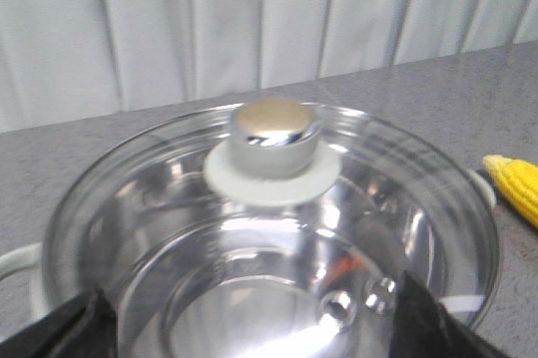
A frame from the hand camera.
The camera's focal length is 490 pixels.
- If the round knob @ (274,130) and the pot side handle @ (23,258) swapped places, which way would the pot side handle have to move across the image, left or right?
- Right.
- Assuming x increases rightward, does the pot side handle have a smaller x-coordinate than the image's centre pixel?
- Yes.
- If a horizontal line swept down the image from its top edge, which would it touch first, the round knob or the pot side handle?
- The round knob.
